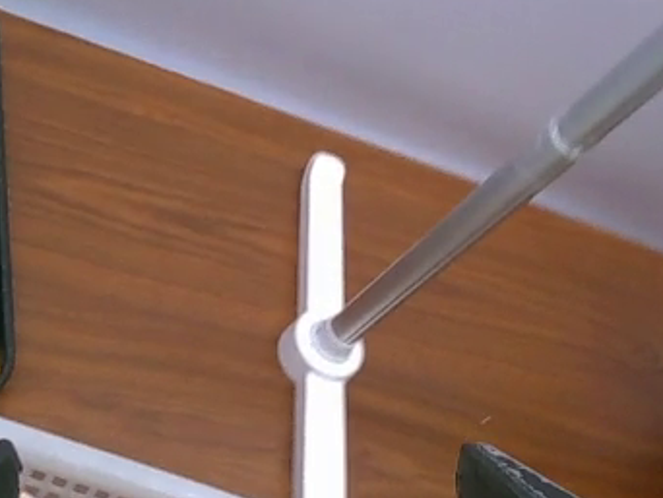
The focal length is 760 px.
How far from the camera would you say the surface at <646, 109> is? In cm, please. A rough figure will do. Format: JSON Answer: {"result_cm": 74}
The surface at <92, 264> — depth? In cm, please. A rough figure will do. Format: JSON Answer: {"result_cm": 52}
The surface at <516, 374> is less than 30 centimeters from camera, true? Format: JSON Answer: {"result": false}
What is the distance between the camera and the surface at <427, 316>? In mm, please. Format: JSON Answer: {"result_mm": 642}
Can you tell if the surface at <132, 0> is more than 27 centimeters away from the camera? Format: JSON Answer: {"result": true}
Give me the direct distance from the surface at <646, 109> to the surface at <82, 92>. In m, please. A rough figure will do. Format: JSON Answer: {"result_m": 0.51}
